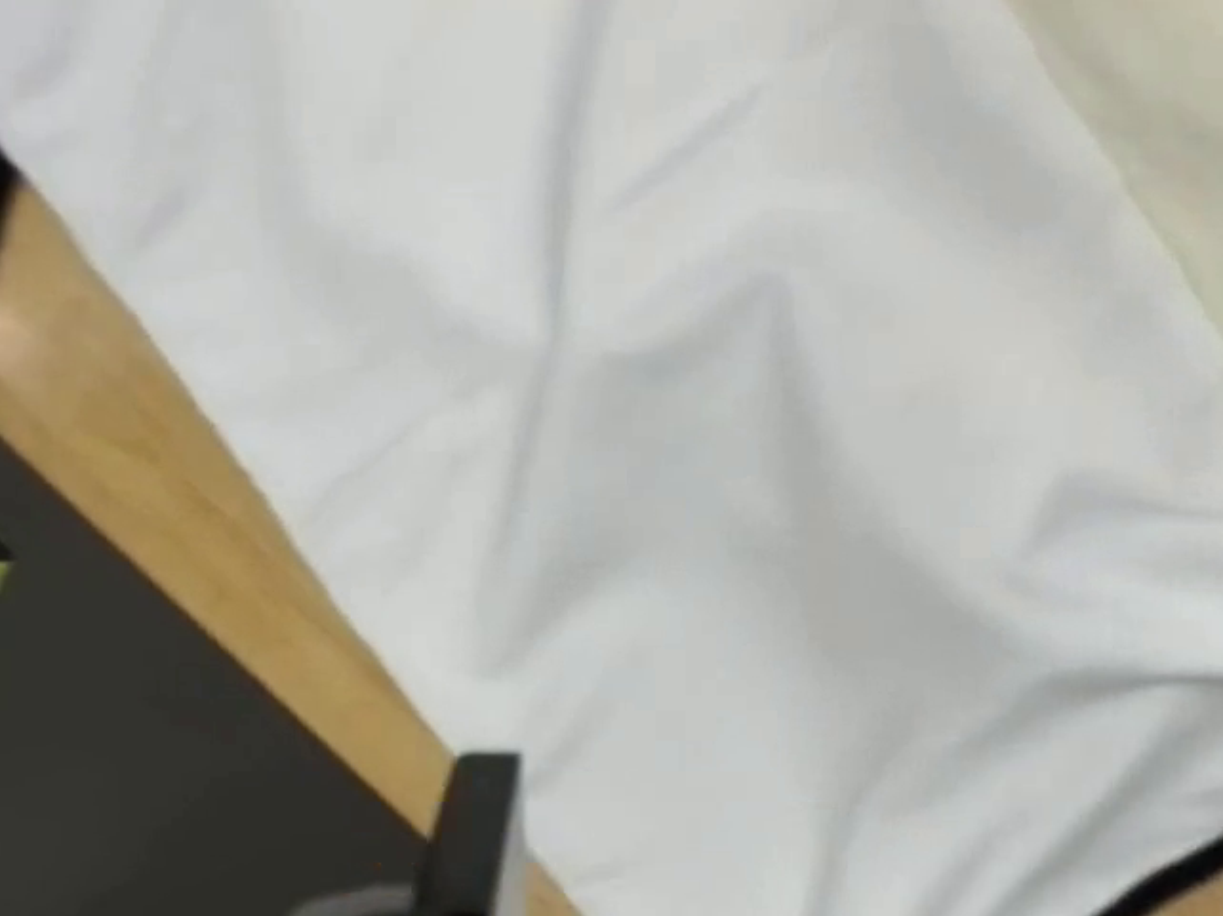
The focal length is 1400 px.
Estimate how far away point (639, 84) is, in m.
0.418
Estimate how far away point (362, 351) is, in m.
0.475
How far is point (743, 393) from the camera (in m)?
0.429
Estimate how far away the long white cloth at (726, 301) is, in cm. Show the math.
True size: about 28.8 cm
Opposite edges: (337, 605), (1037, 60)
Size in the image = sqrt((1037 - 337)^2 + (605 - 60)^2) = 887 px
Depth = focal length * true size / size in the image = 1400 * 28.8 / 887 = 45.5 cm
